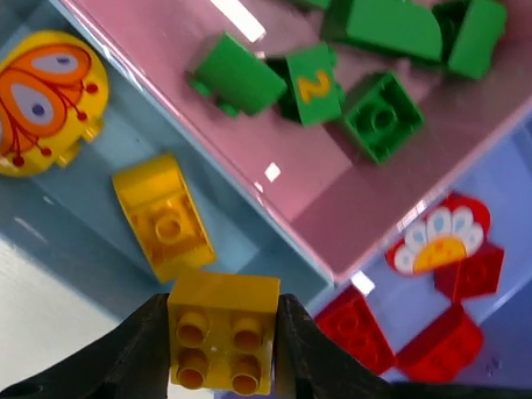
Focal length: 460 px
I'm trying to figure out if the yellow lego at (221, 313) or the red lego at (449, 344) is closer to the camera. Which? yellow lego
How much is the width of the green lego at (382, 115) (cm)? 3.3
